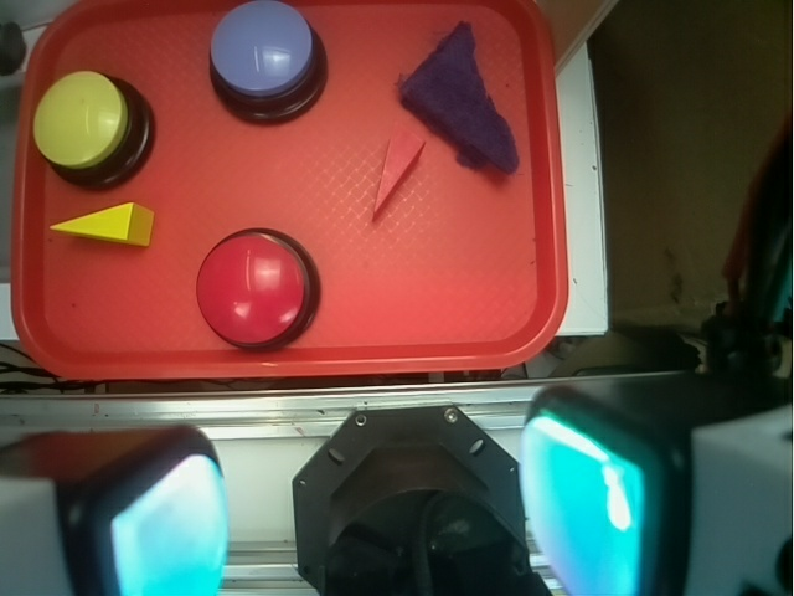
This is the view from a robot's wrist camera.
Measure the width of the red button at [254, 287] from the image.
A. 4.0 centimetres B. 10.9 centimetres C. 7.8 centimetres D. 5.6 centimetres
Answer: C
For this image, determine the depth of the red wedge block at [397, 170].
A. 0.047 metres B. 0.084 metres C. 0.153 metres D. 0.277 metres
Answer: D
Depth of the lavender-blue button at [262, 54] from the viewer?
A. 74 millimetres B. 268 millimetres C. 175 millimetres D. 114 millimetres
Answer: B
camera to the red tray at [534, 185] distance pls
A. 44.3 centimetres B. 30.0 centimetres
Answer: B
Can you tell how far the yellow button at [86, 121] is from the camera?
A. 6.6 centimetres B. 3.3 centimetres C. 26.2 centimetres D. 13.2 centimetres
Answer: C
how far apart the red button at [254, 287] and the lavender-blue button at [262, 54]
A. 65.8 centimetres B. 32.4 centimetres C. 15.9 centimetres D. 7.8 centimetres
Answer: C
